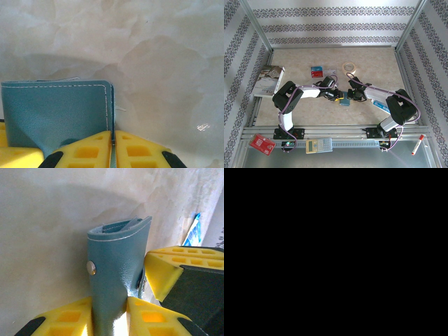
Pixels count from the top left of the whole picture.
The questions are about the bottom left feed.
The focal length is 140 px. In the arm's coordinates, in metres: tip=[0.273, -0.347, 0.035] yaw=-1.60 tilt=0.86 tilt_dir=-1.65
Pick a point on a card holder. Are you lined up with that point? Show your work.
Card holder: at (115, 272)
Going straight down, the gripper lands at: (92, 290)
Error right in the picture: about -0.007 m (measured parallel to the ground, though from here the point appears right of the landing spot)
Error up in the picture: about 0.034 m
Picture right, in the arm's axes = (cos(yaw), sin(yaw)) = (cos(-1.60), sin(-1.60)) = (-0.029, -1.000)
Picture up, in the arm's axes = (-sin(yaw), cos(yaw)) = (1.000, -0.029)
Move = error right * picture right + error up * picture up = -0.007 * (-0.029, -1.000) + 0.034 * (1.000, -0.029) = (0.034, 0.006) m
Target = tip + move = (0.273, -0.347) + (0.034, 0.006) = (0.307, -0.341) m
Distance to move = sqrt(0.034^2 + 0.006^2) = 0.035 m
Lined up (within 0.02 m)? 0.035 >= 0.02, so no
